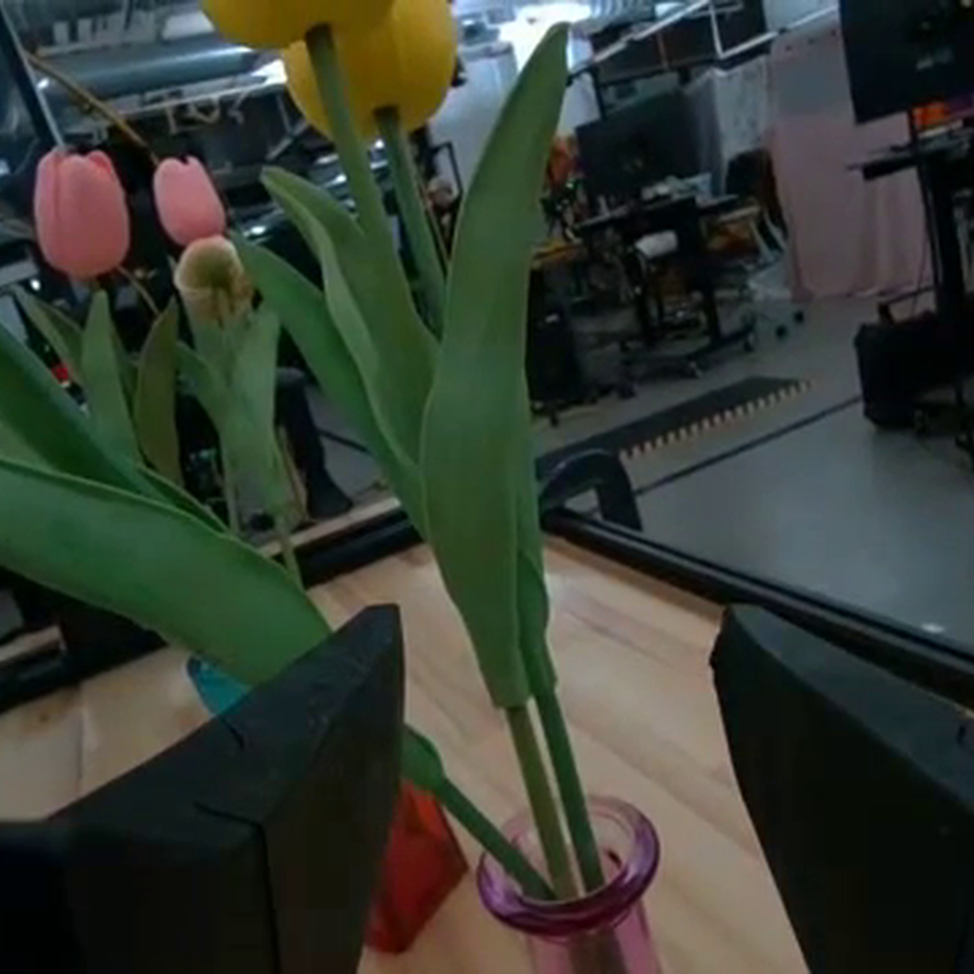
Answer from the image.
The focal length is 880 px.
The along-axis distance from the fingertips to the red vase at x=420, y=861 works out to 184 millimetres.
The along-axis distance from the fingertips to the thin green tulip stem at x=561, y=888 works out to 28 millimetres.
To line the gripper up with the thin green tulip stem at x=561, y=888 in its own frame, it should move 3 millimetres right and 68 millimetres down.
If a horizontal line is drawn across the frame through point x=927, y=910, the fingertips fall above it.
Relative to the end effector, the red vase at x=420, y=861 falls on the left.
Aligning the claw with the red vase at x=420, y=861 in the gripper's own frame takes 38 millimetres left and 210 millimetres down.
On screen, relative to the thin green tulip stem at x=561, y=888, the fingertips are higher.
